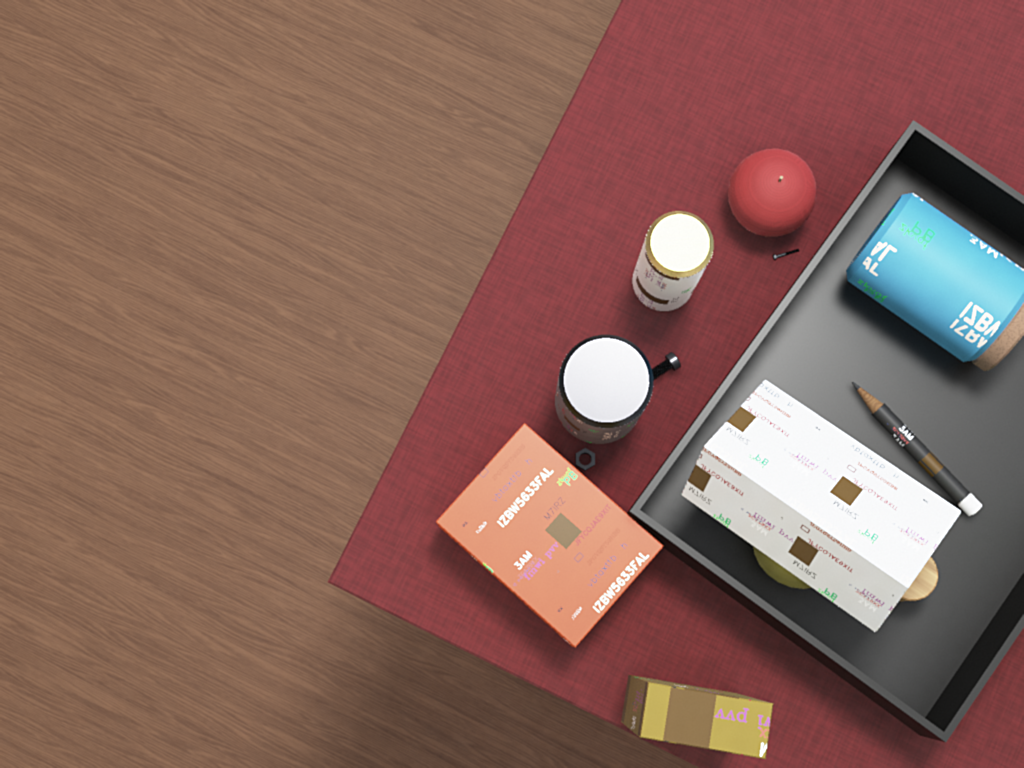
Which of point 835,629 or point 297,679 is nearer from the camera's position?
point 835,629

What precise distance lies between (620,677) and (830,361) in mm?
320

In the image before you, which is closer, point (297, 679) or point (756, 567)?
point (756, 567)

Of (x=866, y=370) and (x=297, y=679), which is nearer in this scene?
(x=866, y=370)

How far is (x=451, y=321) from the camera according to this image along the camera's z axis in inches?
79.97

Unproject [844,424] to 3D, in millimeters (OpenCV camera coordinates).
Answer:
(281, 34, 1277)

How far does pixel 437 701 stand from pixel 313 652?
17.3 centimetres

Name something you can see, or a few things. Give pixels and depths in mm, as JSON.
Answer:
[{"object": "can", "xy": [672, 260], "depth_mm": 1166}]

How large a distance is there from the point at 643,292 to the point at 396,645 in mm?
855

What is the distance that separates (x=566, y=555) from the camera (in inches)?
47.24

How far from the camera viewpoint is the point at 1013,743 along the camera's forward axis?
1.24 m

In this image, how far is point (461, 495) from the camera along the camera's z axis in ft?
3.96

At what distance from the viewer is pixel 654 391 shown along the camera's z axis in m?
1.28

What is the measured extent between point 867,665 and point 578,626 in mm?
250

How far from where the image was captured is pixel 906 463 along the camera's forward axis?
4.174ft

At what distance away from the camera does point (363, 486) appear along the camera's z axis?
1996mm

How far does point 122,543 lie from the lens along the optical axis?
1.98m

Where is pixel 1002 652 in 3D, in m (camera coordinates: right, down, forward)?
(0.382, 0.209, 1.176)
